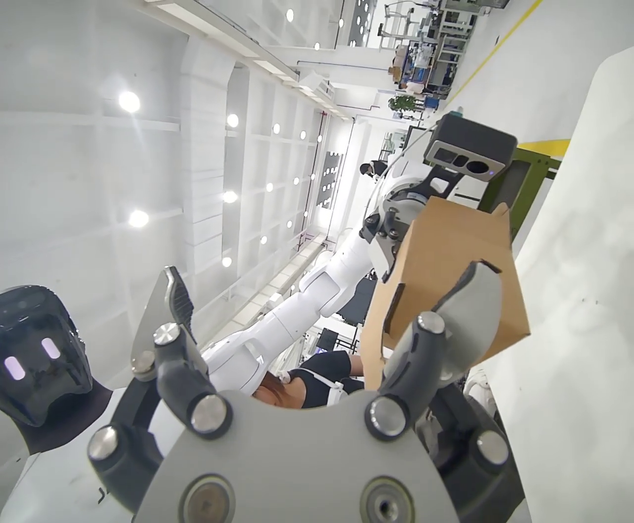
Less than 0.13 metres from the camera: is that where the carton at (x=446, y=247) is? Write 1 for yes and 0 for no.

0

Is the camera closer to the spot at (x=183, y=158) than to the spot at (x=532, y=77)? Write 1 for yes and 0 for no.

0

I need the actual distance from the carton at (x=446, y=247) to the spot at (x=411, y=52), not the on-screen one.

about 5.81 metres

